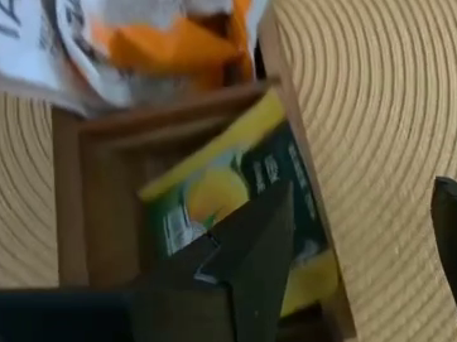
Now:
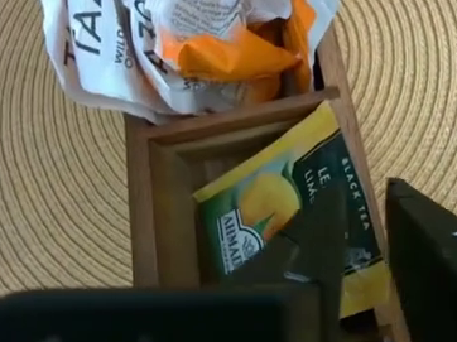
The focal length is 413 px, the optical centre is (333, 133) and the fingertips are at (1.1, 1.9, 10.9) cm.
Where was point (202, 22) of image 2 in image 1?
[138, 11]
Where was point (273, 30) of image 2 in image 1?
[215, 24]
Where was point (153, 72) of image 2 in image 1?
[82, 60]
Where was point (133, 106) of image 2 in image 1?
[60, 96]
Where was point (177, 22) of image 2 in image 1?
[110, 10]
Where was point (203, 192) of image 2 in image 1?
[147, 189]
